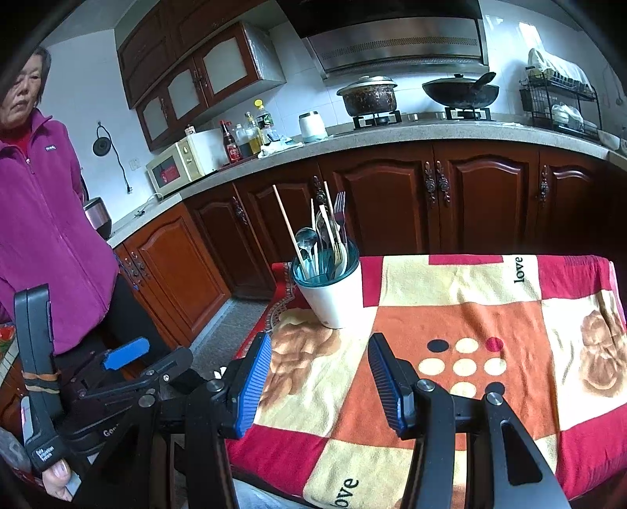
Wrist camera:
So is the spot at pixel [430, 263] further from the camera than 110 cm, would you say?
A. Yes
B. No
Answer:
B.
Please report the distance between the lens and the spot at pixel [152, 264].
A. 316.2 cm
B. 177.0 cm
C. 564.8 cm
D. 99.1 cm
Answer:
D.
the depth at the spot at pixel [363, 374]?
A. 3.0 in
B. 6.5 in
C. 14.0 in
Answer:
C.
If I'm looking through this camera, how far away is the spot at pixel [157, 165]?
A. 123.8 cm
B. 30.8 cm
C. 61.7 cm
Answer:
A.
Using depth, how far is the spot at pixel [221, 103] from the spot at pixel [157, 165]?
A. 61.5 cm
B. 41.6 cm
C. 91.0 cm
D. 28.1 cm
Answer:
A.
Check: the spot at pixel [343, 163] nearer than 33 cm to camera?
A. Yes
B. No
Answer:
B.
